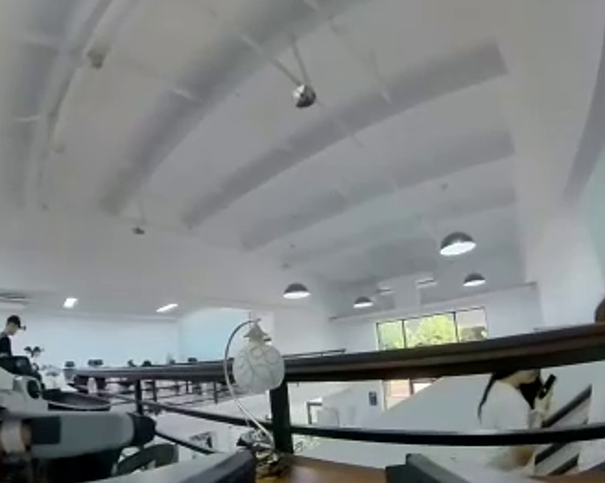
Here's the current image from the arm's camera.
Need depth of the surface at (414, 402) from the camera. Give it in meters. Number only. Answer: 1.88
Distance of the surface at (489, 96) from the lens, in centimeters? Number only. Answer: 333
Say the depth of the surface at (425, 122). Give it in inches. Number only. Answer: 153
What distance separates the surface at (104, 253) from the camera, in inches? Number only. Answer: 204
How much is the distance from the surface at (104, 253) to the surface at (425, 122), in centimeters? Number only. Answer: 613
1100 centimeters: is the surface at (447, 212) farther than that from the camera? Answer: No
